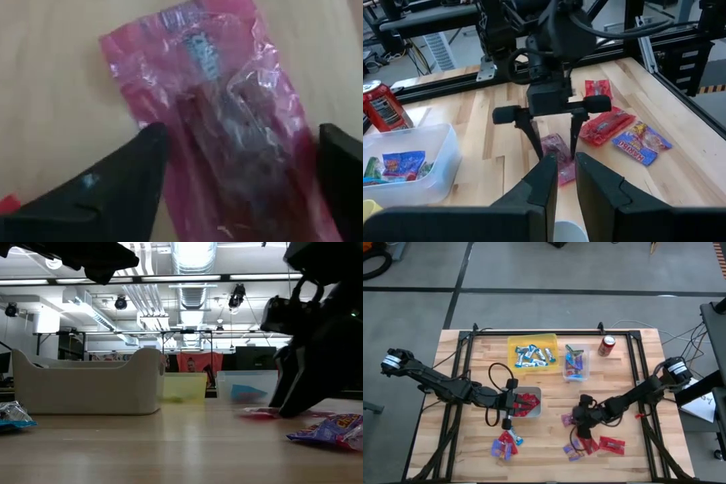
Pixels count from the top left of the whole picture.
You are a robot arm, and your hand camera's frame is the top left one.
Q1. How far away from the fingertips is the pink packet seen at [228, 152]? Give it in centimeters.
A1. 1.3cm

